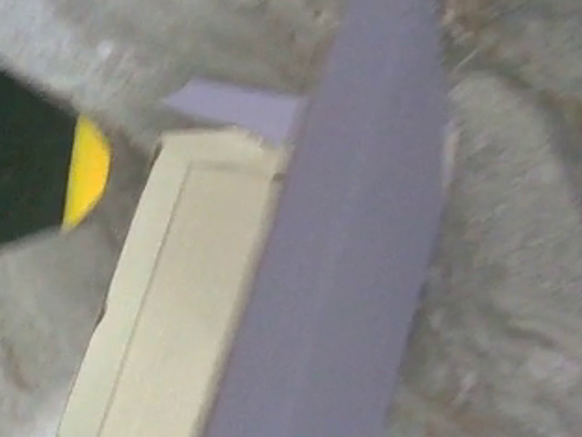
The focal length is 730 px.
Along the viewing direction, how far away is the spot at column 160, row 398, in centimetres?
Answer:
36.7 cm.
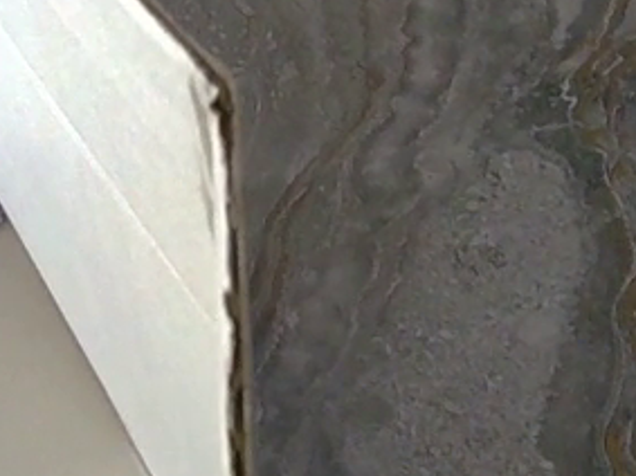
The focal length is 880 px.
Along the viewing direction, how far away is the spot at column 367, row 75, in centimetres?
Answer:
32.7 cm.
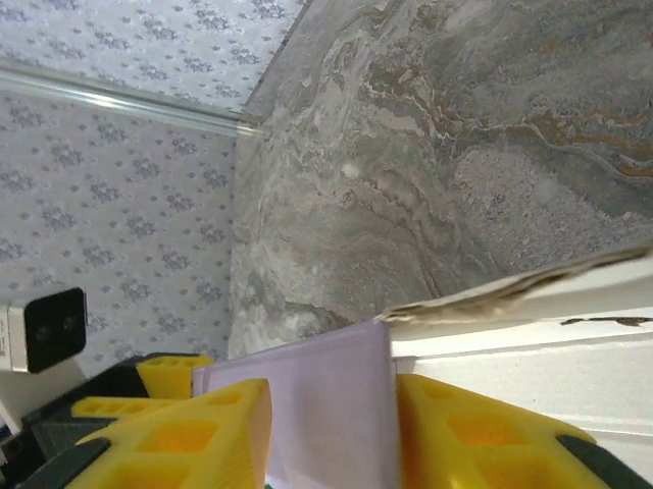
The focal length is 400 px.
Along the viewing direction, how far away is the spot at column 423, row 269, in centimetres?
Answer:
27.0 cm.
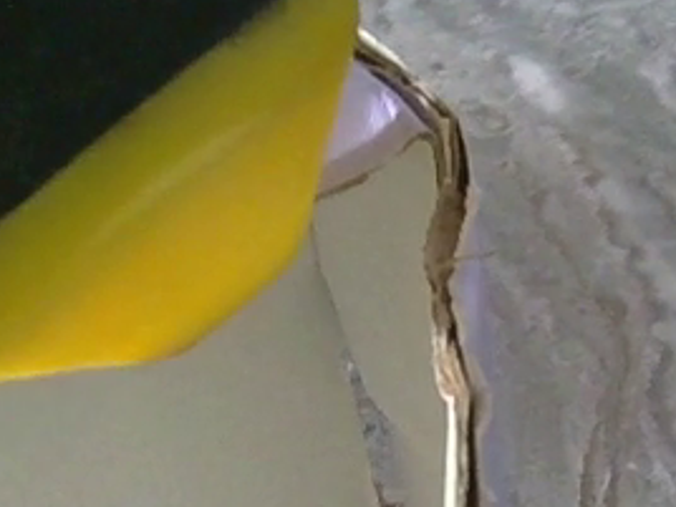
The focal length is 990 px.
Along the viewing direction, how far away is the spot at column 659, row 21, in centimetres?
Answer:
34.4 cm.
